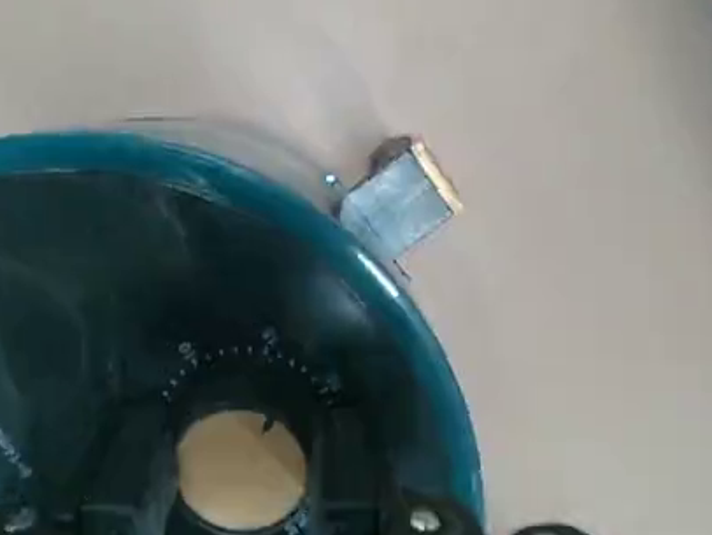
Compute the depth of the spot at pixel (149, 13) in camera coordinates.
15.5 inches

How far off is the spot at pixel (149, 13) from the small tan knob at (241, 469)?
13.0 inches

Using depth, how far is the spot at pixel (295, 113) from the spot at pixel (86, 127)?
5.1 inches

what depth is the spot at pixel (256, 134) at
16.3 inches

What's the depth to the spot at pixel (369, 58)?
16.2 inches

